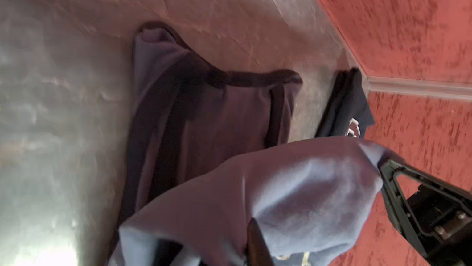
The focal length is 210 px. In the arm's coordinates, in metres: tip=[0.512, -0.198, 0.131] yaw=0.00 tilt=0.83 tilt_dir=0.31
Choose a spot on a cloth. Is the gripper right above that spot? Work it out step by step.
Cloth: pixel (348, 118)
Where the gripper would land: (140, 154)
Error right in the image ≈ 0.398 m
Error up in the image ≈ -0.047 m (as if seen from straight overhead; perspective puts the point's pixel above the landing spot)
Image right, in the arm's axes = (cos(yaw), sin(yaw)) = (cos(0.00), sin(0.00)) = (1.000, 0.000)
Image up, in the arm's axes = (-sin(yaw), cos(yaw)) = (0.000, 1.000)
Move = error right * image right + error up * image up = 0.398 * (1.000, 0.000) + (-0.047) * (0.000, 1.000) = (0.398, -0.047) m
Goal = tip + move = (0.512, -0.198) + (0.398, -0.047) = (0.910, -0.245) m
Distance to move = sqrt(0.398^2 + (-0.047)^2) = 0.401 m
Lined up (within 0.02 m)? 0.401 >= 0.02, so no
